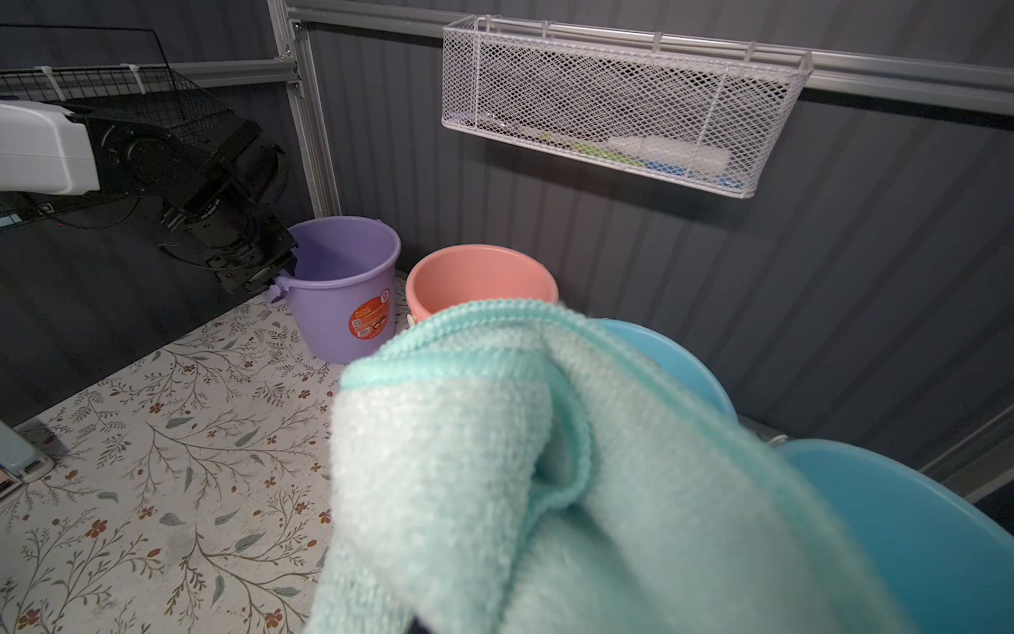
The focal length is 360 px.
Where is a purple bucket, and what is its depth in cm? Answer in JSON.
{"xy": [339, 291], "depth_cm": 51.1}
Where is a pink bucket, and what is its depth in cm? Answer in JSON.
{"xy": [462, 273], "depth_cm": 61.6}
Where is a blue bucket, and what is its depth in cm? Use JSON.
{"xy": [903, 540], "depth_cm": 33.6}
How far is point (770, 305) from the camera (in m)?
0.517
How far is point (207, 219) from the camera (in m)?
0.357
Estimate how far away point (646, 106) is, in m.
0.420
